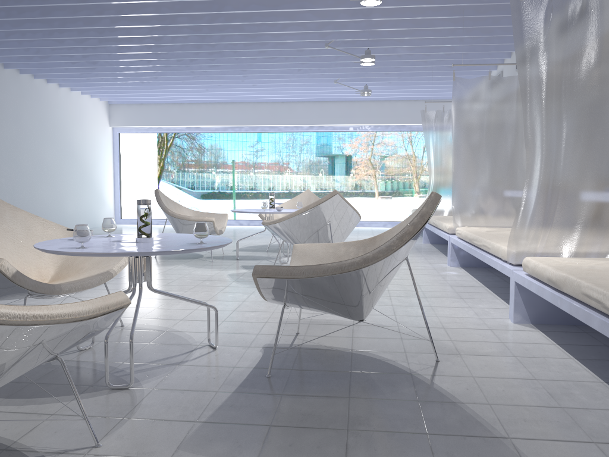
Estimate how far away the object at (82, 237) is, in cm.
205.4
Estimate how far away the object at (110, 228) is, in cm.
252.4
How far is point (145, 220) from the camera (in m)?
2.260
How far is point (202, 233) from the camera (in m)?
2.208
